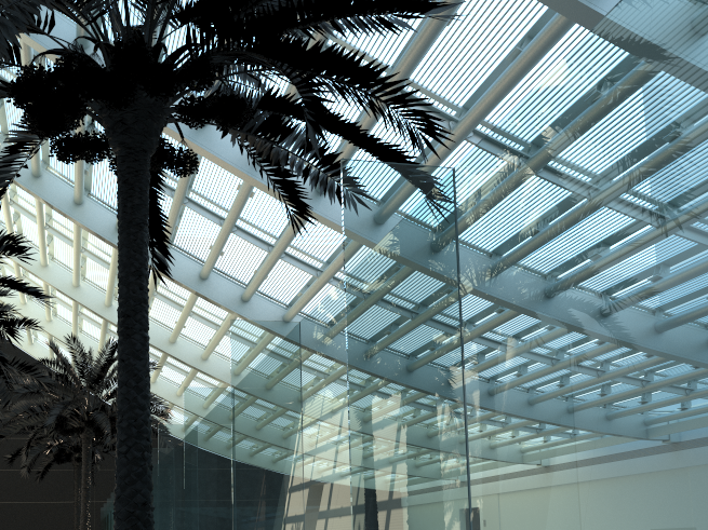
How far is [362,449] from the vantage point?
3.73 m

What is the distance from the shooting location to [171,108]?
24.7ft

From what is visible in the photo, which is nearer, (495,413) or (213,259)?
(495,413)

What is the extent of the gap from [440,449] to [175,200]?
43.2 ft

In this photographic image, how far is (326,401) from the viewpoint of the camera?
5.99 meters

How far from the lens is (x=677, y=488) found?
2.53m

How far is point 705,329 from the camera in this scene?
98.1 inches

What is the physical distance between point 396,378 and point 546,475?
85 centimetres

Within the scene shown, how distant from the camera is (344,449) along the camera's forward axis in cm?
556

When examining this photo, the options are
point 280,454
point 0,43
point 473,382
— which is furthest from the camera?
point 280,454

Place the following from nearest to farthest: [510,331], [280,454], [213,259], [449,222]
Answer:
[510,331], [449,222], [280,454], [213,259]

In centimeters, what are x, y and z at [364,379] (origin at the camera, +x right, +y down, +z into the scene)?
(4, 47, 382)

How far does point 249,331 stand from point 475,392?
10.2 feet

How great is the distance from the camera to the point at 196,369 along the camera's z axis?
82.1 ft

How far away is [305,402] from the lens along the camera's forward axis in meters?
6.53

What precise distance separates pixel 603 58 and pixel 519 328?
38.1 inches

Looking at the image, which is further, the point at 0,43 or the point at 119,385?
the point at 119,385

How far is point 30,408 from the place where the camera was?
74.4 ft

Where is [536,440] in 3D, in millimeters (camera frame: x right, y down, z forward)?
(645, 621, 3299)

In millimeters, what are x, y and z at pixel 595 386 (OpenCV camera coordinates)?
(756, 385, 2969)

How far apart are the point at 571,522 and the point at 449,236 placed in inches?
58.3

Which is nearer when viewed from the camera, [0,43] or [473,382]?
[473,382]

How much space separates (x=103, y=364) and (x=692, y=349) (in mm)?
23717
